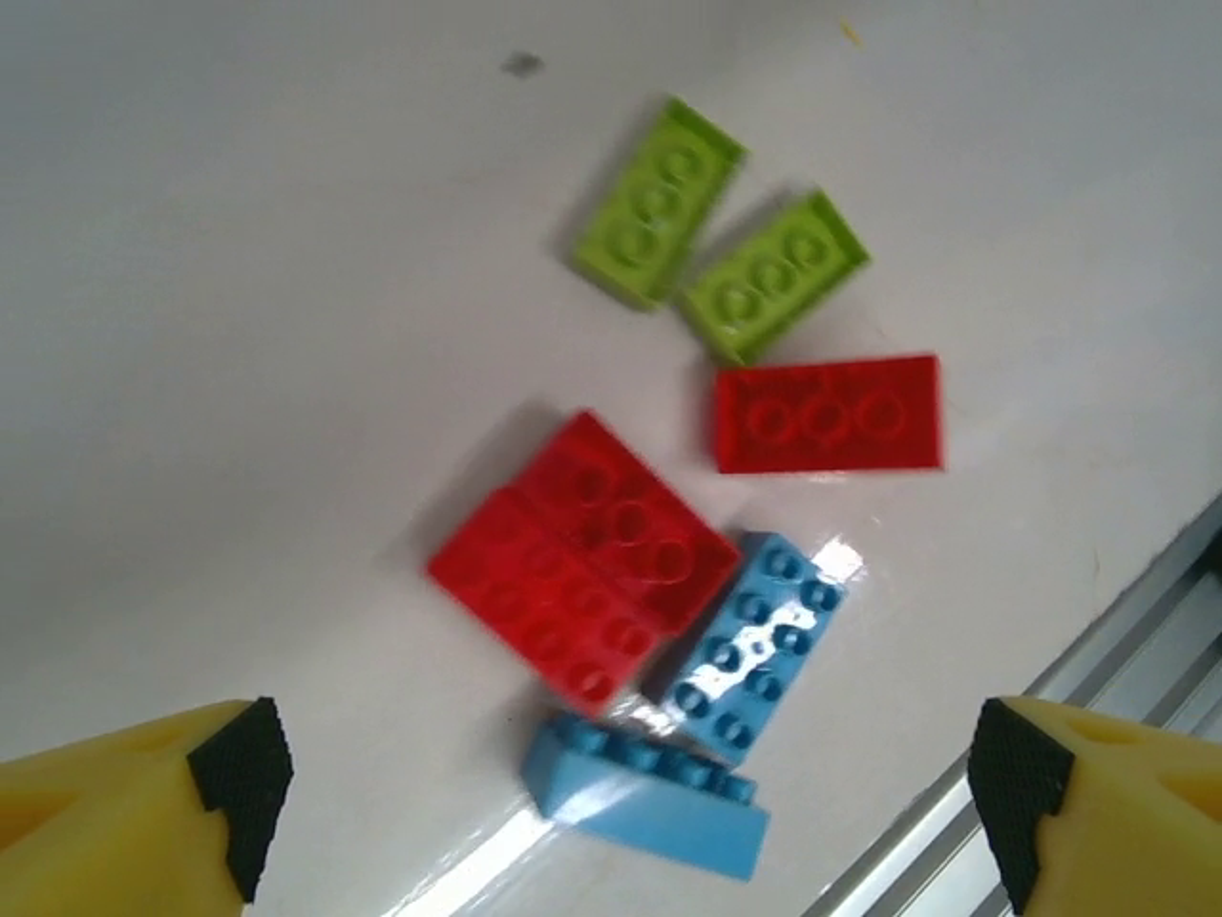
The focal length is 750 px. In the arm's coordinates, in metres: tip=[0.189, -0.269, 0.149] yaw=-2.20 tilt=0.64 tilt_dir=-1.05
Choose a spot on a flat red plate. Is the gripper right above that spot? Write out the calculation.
Flat red plate: at (577, 564)
Where the gripper would land: (500, 640)
Error right in the image ~ 0.020 m
Error up in the image ~ 0.020 m
Image right, in the arm's axes = (cos(yaw), sin(yaw)) = (cos(-2.20), sin(-2.20)) = (-0.589, -0.808)
Image up, in the arm's axes = (-sin(yaw), cos(yaw)) = (0.808, -0.589)
Move = error right * image right + error up * image up = 0.020 * (-0.589, -0.808) + 0.020 * (0.808, -0.589) = (0.004, -0.028) m
Target = tip + move = (0.189, -0.269) + (0.004, -0.028) = (0.193, -0.297) m
Length of the move = sqrt(0.004**2 + (-0.028)**2) = 0.028 m
Lined up (within 0.02 m)? 0.028 >= 0.02, so no
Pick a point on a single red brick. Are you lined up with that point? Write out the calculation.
Single red brick: at (827, 411)
Where the gripper would land: (500, 640)
Error right in the image ~ 0.093 m
Error up in the image ~ 0.063 m
Image right, in the arm's axes = (cos(yaw), sin(yaw)) = (cos(-2.20), sin(-2.20)) = (-0.589, -0.808)
Image up, in the arm's axes = (-sin(yaw), cos(yaw)) = (0.808, -0.589)
Move = error right * image right + error up * image up = 0.093 * (-0.589, -0.808) + 0.063 * (0.808, -0.589) = (-0.004, -0.112) m
Target = tip + move = (0.189, -0.269) + (-0.004, -0.112) = (0.185, -0.381) m
Length of the move = sqrt((-0.004)**2 + (-0.112)**2) = 0.112 m
Lined up (within 0.02 m)? 0.112 >= 0.02, so no
